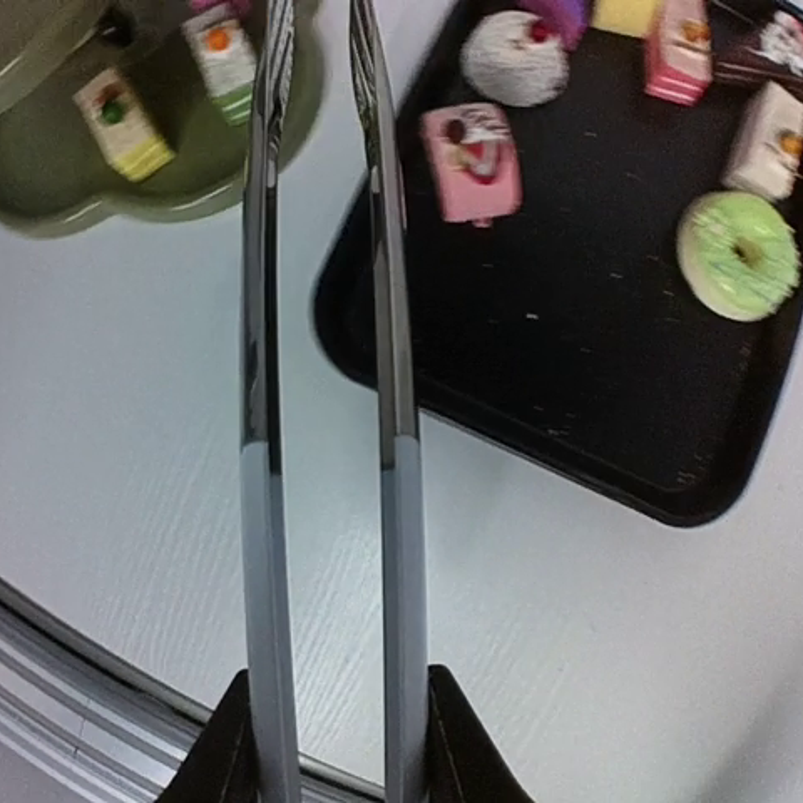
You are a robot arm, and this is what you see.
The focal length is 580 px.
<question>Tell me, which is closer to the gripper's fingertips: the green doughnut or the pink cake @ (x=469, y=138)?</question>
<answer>The pink cake</answer>
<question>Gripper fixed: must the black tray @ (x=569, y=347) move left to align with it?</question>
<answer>Yes</answer>
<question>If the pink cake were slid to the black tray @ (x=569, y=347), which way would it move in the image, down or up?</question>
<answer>Down</answer>
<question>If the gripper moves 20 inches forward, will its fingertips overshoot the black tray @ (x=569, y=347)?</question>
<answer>Yes</answer>
